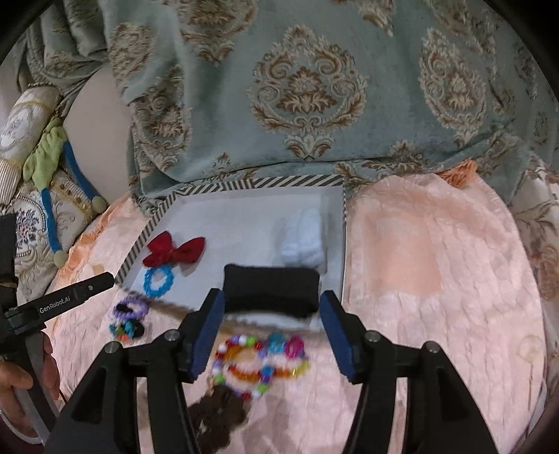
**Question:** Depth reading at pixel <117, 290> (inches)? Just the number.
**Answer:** 11.6

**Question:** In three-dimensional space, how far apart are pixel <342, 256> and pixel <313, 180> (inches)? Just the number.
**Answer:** 5.2

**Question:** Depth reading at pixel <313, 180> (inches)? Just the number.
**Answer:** 12.3

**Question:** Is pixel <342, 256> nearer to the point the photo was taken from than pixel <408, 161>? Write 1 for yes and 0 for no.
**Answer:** 1

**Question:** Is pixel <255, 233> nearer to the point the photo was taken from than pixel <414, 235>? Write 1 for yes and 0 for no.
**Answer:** 0

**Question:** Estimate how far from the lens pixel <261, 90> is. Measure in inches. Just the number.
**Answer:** 12.2

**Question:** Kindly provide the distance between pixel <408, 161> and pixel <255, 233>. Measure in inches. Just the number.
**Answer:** 11.0

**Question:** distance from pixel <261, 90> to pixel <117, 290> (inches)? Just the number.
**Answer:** 16.9

